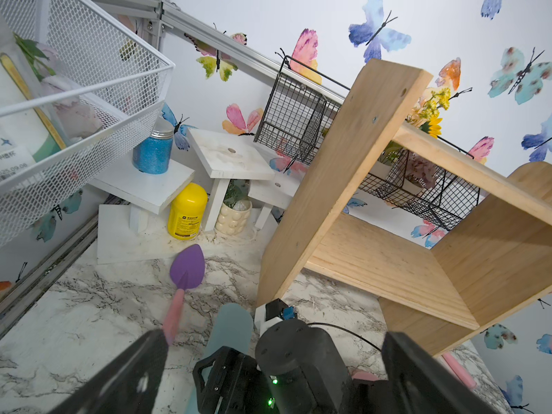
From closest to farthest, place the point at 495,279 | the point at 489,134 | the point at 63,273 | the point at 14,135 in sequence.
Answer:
the point at 14,135
the point at 63,273
the point at 495,279
the point at 489,134

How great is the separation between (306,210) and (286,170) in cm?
30.6

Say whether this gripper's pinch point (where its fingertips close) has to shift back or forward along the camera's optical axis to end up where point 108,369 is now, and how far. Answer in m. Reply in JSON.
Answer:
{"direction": "back", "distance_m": 0.024}

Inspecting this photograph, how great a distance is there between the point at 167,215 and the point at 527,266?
72.9cm

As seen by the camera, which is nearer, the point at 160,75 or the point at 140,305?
the point at 160,75

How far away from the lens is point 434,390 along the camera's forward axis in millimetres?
67

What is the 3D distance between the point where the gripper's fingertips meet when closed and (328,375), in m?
0.119

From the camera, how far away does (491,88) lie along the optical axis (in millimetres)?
576

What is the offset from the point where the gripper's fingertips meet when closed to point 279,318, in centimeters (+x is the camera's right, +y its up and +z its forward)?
(0.5, -9.3, 22.6)

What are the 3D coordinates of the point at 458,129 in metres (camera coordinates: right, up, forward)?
(0.487, 0.192, 0.627)

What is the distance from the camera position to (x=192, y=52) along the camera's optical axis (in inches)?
21.91

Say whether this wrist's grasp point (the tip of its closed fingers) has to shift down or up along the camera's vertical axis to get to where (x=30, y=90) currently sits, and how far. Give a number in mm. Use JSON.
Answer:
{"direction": "up", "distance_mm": 122}

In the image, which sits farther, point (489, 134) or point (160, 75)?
point (489, 134)

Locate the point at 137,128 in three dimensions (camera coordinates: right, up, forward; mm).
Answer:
(-165, 87, 277)

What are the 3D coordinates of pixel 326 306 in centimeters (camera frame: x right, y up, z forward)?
(13.2, -24.4, 60.1)

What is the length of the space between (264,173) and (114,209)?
1.161ft

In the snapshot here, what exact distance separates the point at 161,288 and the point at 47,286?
0.587ft

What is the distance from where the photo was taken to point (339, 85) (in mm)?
541

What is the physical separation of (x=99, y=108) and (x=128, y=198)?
16.4 cm

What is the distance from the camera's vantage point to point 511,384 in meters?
0.666

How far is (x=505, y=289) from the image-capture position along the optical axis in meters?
0.424

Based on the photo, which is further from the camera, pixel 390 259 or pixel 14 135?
pixel 390 259

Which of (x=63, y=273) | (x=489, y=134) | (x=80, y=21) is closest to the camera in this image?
(x=80, y=21)

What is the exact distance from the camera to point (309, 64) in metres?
0.560

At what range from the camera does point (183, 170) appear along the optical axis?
492 millimetres

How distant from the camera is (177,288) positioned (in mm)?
464

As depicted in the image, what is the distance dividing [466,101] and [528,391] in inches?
29.78
